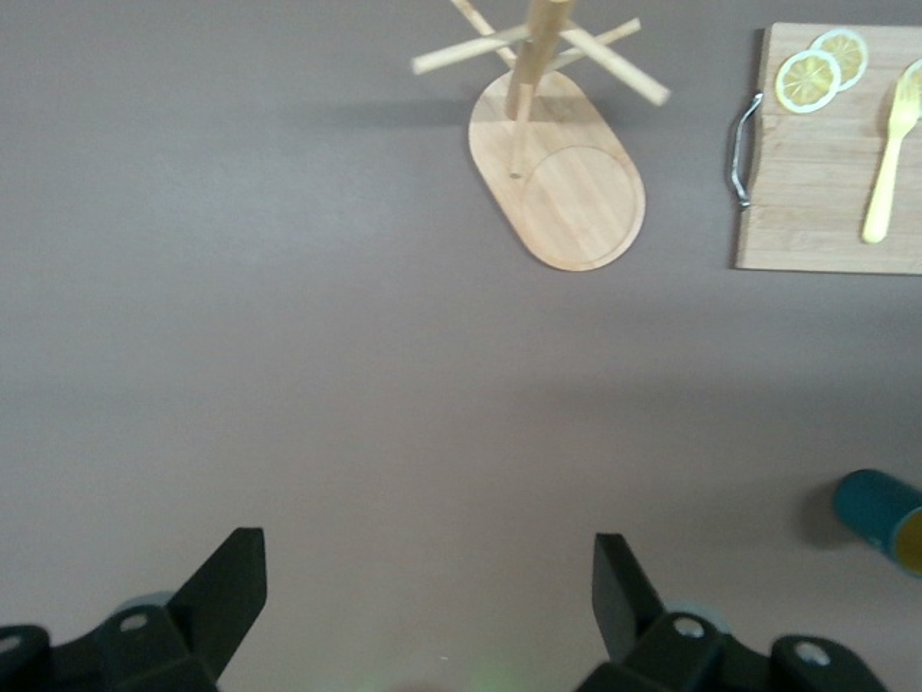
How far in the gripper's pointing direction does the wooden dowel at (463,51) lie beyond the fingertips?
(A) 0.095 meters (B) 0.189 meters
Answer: (B) 0.189 meters
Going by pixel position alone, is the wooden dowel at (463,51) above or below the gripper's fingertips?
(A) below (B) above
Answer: (B) above
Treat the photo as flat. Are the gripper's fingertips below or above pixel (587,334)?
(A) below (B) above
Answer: (A) below
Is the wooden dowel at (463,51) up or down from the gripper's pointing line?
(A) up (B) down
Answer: (A) up
